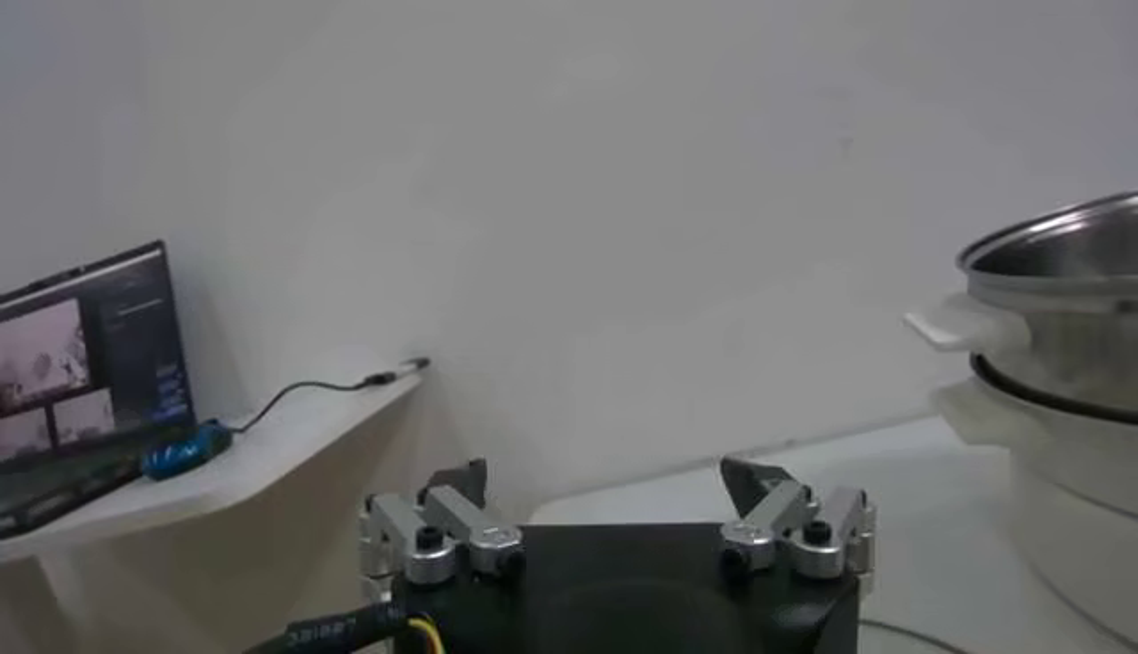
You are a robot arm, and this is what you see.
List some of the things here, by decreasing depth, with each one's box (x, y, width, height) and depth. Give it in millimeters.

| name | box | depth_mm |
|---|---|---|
| black laptop | [0, 242, 196, 296] | 773 |
| black usb cable | [228, 357, 202, 77] | 746 |
| blue computer mouse | [140, 421, 93, 59] | 519 |
| silver metal steamer pot | [905, 192, 233, 231] | 301 |

